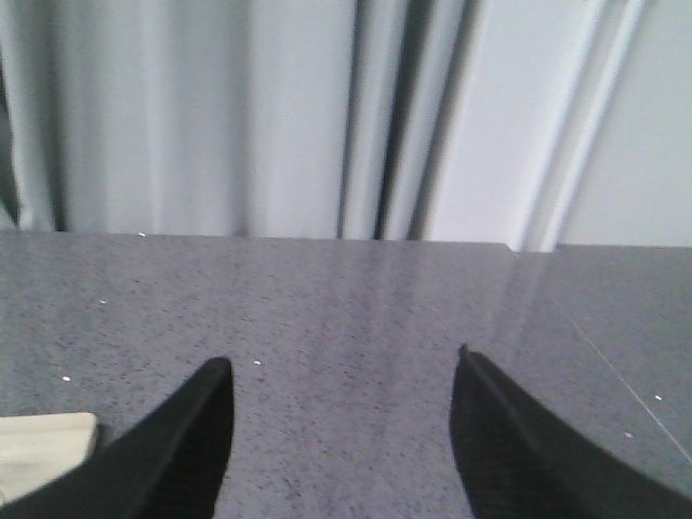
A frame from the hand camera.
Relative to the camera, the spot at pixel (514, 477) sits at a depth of 8.4 cm.
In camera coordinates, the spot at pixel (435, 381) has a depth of 48.0 cm.
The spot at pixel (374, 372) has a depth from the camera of 48.1 cm.
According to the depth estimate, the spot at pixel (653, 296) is 66.1 cm from the camera.
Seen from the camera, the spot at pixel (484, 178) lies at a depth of 69.3 cm.
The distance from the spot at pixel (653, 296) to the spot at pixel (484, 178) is 25.2 cm.
